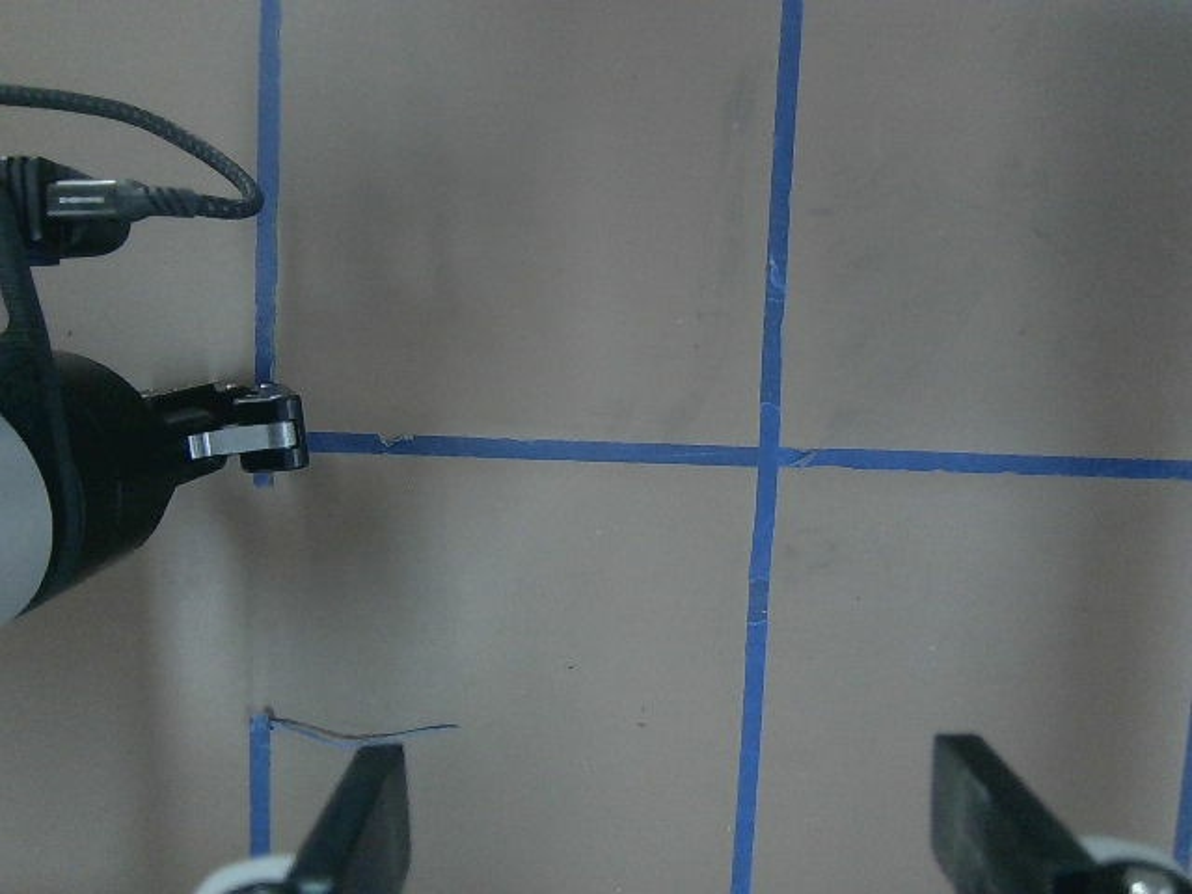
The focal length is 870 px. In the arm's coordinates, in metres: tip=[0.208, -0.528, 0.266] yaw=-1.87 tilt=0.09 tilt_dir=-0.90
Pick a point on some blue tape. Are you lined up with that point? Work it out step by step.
Blue tape: at (257, 725)
Going straight down, the gripper lands at: (600, 549)
Gap right in the image ≈ -0.174 m
Gap up in the image ≈ -0.086 m
Image right, in the arm's axes = (cos(yaw), sin(yaw)) = (cos(-1.87), sin(-1.87)) = (-0.295, -0.956)
Image up, in the arm's axes = (-sin(yaw), cos(yaw)) = (0.956, -0.295)
Move = gap right × image right + gap up × image up = -0.174 × (-0.295, -0.956) + (-0.086) × (0.956, -0.295) = (-0.031, 0.192) m
New position = tip + move = (0.208, -0.528) + (-0.031, 0.192) = (0.177, -0.336) m
Length of the move = √((-0.031)² + 0.192²) = 0.194 m
Lined up (within 0.02 m)? 0.194 ≥ 0.02, so no
